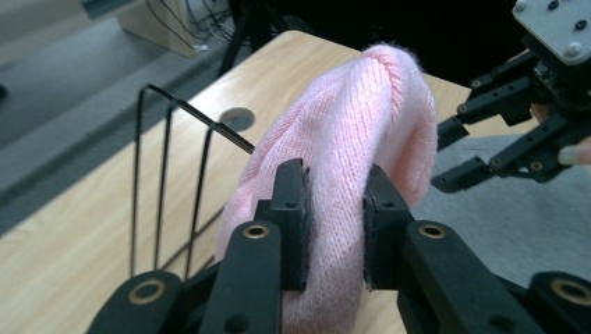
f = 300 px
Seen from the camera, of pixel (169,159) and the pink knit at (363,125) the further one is pixel (169,159).
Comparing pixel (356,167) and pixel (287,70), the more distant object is pixel (287,70).
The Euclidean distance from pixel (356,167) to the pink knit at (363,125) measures 14 millimeters.
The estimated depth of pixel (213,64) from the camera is 1512 millimeters.
